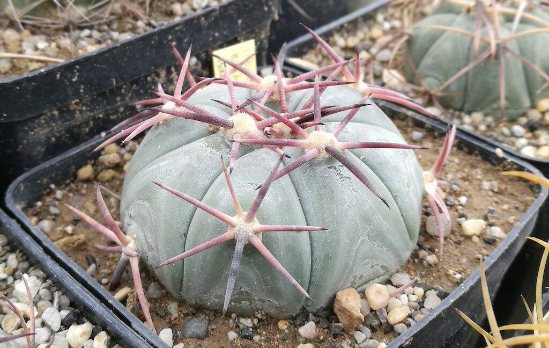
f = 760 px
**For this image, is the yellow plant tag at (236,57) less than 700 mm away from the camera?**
yes

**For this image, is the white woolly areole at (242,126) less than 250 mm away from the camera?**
yes

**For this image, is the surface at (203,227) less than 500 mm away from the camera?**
yes

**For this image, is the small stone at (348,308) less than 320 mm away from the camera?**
yes

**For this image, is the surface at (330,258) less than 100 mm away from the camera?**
no

